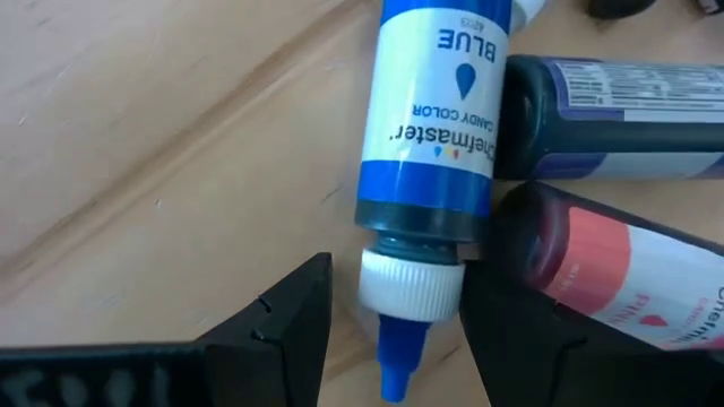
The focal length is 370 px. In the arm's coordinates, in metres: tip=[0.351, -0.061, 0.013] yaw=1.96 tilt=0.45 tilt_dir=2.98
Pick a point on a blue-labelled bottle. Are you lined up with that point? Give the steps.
Blue-labelled bottle: pixel (436, 124)
Going straight down, the gripper lands at: (399, 270)
Gap right in the picture: about 0.000 m
Gap up in the picture: about 0.037 m
Picture right, in the arm's axes = (cos(yaw), sin(yaw)) = (cos(1.96), sin(1.96)) = (-0.379, 0.925)
Picture up, in the arm's axes = (-sin(yaw), cos(yaw)) = (-0.925, -0.379)
Move = gap right * picture right + gap up * picture up = 0.000 * (-0.379, 0.925) + 0.037 * (-0.925, -0.379) = (-0.034, -0.014) m
Target = tip + move = (0.351, -0.061) + (-0.034, -0.014) = (0.317, -0.075) m
Distance to move = sqrt((-0.034)^2 + (-0.014)^2) = 0.037 m
Lined up (within 0.02 m)? 0.037 >= 0.02, so no
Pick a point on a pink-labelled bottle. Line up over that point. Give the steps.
Pink-labelled bottle: pixel (612, 277)
Going straight down, the gripper lands at: (399, 270)
Gap right in the picture: about 0.048 m
Gap up in the picture: about 0.000 m
Picture right, in the arm's axes = (cos(yaw), sin(yaw)) = (cos(1.96), sin(1.96)) = (-0.379, 0.925)
Picture up, in the arm's axes = (-sin(yaw), cos(yaw)) = (-0.925, -0.379)
Move = gap right * picture right + gap up * picture up = 0.048 * (-0.379, 0.925) + 0.000 * (-0.925, -0.379) = (-0.018, 0.044) m
Target = tip + move = (0.351, -0.061) + (-0.018, 0.044) = (0.333, -0.017) m
Distance to move = sqrt((-0.018)^2 + 0.044^2) = 0.048 m
Lined up before the move (within 0.02 m)? 0.048 >= 0.02, so no
